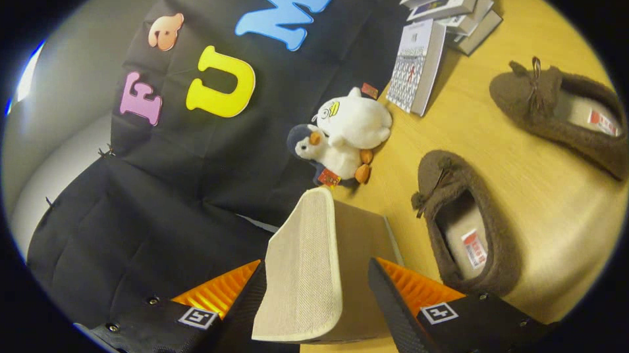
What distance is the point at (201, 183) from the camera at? Maybe 100.6 cm.
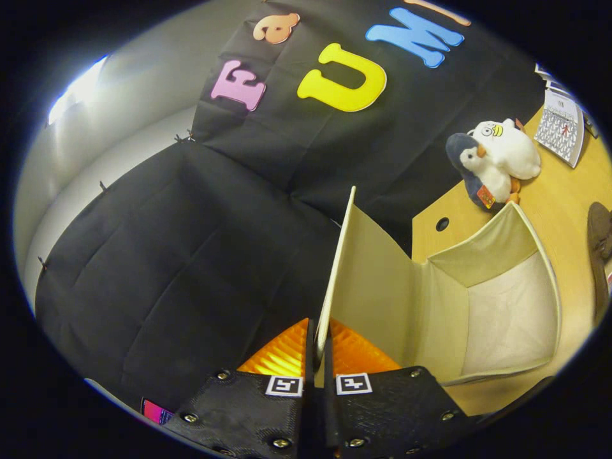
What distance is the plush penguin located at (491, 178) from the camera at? Maybe 30.5 cm.
